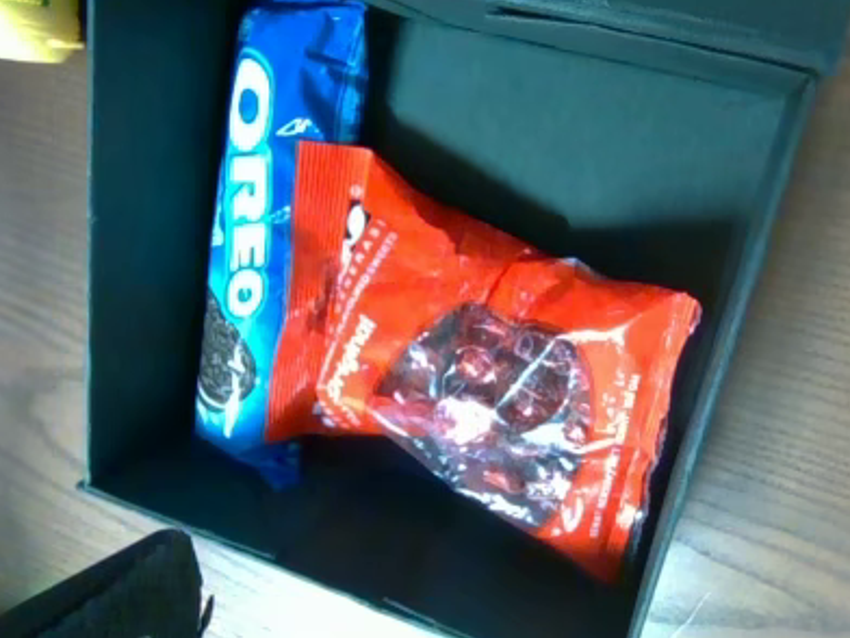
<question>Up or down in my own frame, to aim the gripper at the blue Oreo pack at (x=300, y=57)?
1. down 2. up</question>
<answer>2</answer>
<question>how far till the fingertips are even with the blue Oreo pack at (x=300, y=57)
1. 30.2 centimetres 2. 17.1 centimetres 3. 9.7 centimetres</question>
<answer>2</answer>
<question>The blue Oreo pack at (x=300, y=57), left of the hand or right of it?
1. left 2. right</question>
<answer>1</answer>
